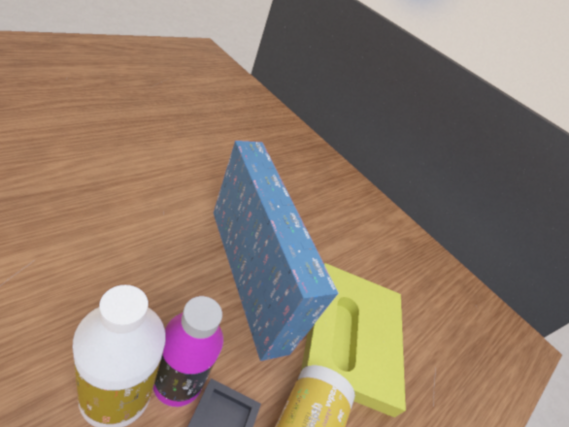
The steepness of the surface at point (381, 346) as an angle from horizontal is 0°.
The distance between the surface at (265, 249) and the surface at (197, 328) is 0.14 meters.
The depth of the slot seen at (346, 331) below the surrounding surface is 0.02 meters.
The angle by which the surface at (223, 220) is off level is 90°.
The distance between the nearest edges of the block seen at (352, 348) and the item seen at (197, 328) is 0.11 meters.
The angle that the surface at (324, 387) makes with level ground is 16°.
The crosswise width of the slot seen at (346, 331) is 0.03 meters.
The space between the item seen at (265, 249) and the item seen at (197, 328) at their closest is 0.07 meters.
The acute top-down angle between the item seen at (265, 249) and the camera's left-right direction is 69°.
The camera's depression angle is 40°.
